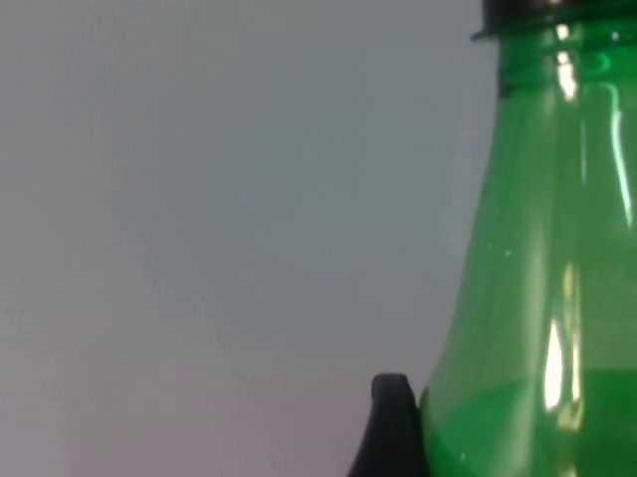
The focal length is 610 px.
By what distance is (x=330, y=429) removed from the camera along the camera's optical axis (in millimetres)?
404

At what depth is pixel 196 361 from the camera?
0.343 metres

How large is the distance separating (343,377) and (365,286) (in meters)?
0.068

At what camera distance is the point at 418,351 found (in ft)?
1.271

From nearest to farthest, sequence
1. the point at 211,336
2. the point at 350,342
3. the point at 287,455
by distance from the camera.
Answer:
the point at 211,336
the point at 350,342
the point at 287,455

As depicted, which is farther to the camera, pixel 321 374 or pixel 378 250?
pixel 321 374

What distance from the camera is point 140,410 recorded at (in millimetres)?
350

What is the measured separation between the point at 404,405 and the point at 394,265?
25.6 centimetres

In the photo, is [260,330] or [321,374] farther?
[321,374]

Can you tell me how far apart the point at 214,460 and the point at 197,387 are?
0.200 ft

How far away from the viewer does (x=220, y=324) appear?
33.8 cm

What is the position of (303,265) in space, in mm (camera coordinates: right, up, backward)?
(-11, -9, -331)

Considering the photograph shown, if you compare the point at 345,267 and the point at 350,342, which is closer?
the point at 345,267

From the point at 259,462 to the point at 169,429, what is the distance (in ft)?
0.233

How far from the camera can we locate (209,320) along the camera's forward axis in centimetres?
33.9

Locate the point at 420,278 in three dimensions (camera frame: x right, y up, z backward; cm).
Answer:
(5.9, -1.8, -36.5)

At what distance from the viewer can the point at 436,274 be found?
365mm

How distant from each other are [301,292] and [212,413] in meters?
0.091

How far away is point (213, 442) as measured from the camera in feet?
1.213

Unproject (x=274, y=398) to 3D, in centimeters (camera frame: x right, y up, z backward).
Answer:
(-2.9, -9.1, -37.1)

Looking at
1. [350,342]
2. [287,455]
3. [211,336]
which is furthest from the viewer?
[287,455]

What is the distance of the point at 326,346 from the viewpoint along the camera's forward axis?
0.367m

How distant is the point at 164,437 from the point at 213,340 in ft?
0.221
